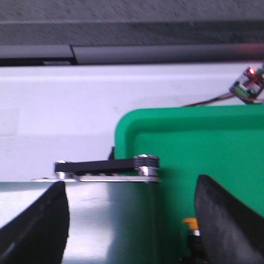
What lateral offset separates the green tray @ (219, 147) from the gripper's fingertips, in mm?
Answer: right 116 mm
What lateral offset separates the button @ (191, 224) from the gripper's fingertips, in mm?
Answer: right 66 mm
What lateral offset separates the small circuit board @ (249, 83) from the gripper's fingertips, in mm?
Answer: right 168 mm
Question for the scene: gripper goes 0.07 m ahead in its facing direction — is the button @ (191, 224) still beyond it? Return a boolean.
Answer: true
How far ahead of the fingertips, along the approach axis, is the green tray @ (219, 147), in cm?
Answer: 22.2 cm
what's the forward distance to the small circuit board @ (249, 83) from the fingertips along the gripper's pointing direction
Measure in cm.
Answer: 27.8 cm
